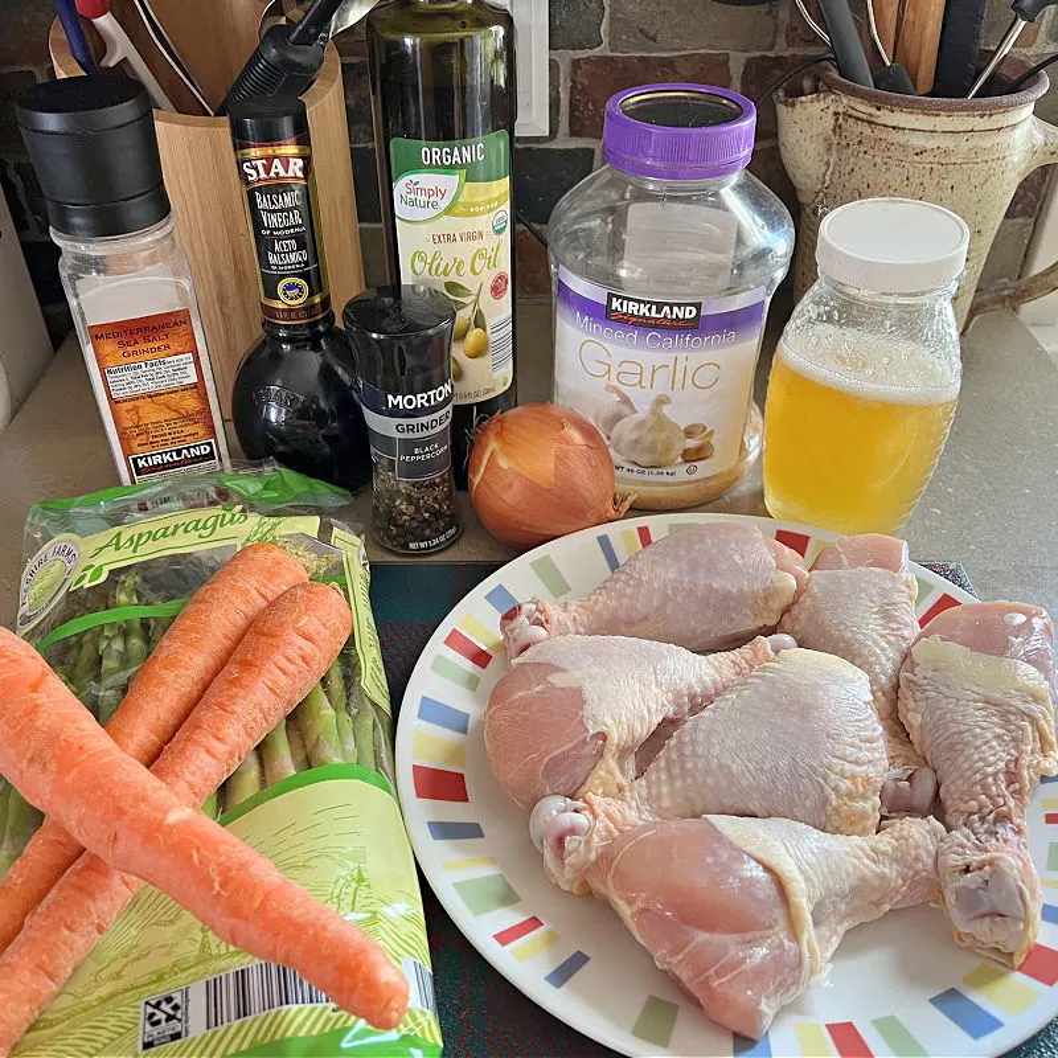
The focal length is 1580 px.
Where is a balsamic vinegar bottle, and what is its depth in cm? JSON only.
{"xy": [292, 310], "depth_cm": 67.0}
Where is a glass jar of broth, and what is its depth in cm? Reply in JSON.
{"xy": [868, 370], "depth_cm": 65.8}
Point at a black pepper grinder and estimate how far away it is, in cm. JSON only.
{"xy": [406, 413], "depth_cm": 65.0}
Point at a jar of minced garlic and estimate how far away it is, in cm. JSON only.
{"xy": [669, 291], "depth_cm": 66.6}
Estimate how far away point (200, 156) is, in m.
0.677
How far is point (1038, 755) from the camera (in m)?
0.569
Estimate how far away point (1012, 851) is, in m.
0.544
